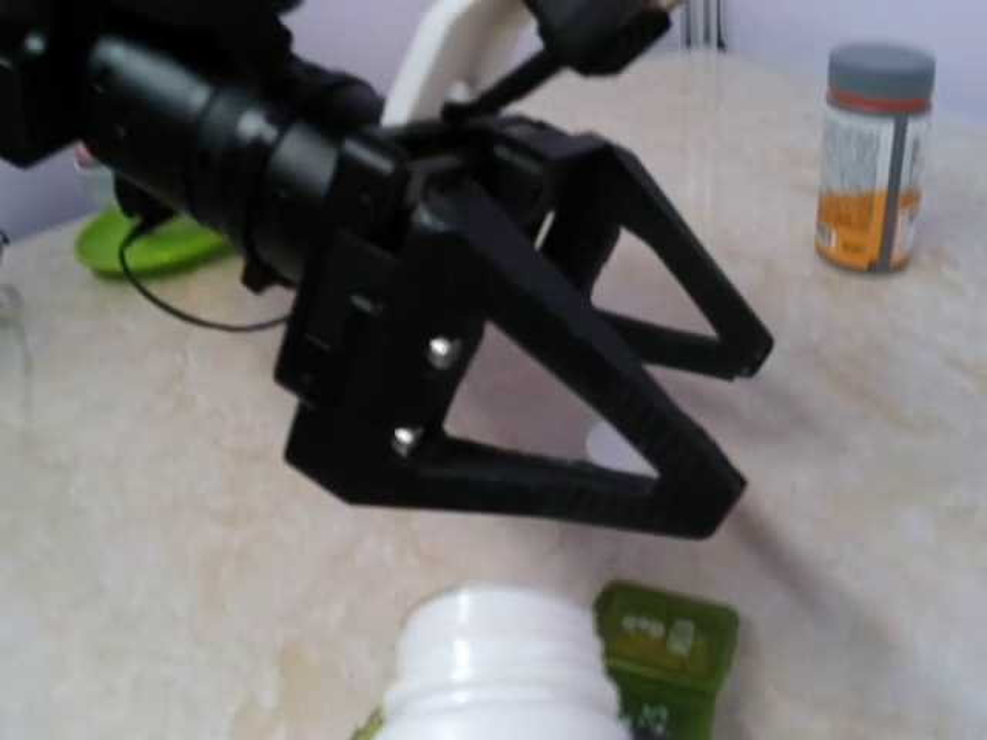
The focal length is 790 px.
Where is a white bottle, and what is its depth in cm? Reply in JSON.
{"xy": [498, 663], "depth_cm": 8.7}
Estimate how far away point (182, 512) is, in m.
0.302
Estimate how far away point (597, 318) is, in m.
0.143
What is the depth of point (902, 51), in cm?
33.7
